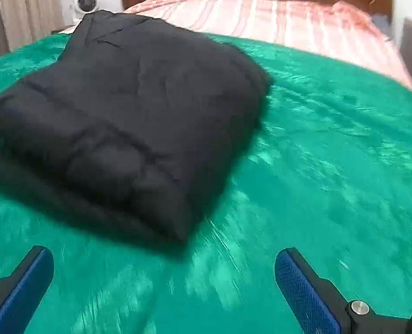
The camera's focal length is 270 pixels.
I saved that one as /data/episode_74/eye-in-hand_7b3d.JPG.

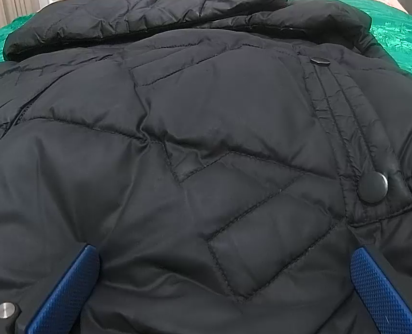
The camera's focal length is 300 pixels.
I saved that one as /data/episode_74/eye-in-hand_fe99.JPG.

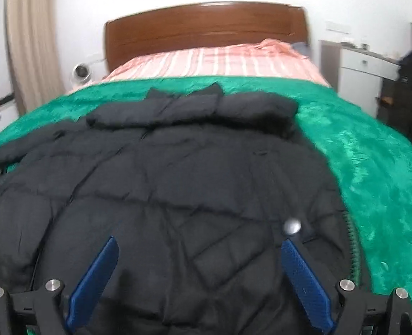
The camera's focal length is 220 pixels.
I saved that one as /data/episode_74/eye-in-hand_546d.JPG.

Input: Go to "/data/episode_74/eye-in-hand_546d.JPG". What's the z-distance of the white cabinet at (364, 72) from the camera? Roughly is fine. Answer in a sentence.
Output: It's roughly 124 cm from the lens.
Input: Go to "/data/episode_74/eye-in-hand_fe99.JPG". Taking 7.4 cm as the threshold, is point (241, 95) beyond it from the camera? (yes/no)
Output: yes
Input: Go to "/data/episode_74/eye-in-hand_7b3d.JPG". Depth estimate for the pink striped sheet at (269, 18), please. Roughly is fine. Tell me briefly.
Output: Approximately 115 cm.
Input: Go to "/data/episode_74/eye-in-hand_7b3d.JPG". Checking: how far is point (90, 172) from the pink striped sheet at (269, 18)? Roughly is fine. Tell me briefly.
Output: About 126 cm, straight-line.
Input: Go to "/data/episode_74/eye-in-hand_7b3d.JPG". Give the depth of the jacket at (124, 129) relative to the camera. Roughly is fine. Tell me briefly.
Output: Close to 21 cm.
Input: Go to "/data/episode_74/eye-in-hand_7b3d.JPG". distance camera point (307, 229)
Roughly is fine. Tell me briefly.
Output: About 25 cm from the camera.
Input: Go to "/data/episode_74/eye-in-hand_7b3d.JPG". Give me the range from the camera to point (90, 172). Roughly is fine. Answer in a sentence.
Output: That's 20 cm.
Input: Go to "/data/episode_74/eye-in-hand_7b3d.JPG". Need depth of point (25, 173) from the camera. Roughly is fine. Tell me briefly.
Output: 22 cm.
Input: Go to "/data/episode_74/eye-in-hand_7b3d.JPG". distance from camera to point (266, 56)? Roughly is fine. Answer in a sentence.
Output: The depth is 73 cm.
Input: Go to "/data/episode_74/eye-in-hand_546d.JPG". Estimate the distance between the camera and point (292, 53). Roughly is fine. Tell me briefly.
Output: Looks like 138 cm.
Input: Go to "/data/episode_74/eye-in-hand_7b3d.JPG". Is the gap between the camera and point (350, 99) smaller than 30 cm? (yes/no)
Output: no
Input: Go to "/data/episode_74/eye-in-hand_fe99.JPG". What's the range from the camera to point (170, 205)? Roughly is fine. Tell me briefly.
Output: 11 cm.
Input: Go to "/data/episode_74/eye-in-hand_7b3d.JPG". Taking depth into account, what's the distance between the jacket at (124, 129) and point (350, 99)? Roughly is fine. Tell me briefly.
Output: Approximately 52 cm.
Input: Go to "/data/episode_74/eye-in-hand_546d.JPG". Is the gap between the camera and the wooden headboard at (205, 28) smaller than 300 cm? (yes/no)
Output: yes
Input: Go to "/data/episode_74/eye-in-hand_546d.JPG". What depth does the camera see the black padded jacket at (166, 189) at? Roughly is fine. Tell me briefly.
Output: Around 19 cm.
